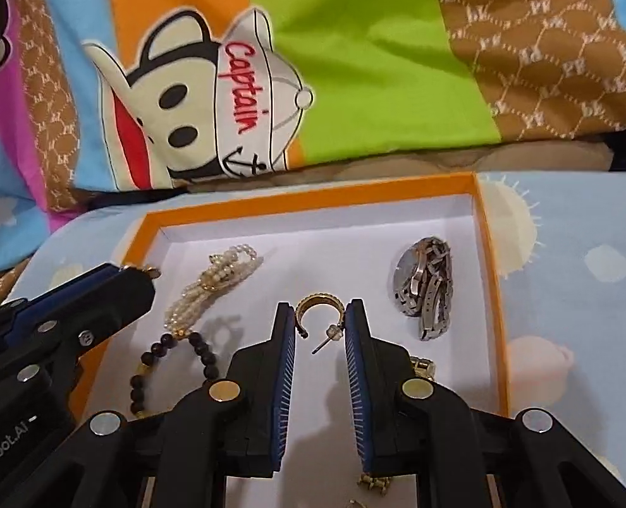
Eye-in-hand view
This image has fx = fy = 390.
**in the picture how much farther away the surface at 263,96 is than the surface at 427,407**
236 millimetres

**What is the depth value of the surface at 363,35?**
276 millimetres

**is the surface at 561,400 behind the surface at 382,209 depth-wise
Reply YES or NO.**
NO

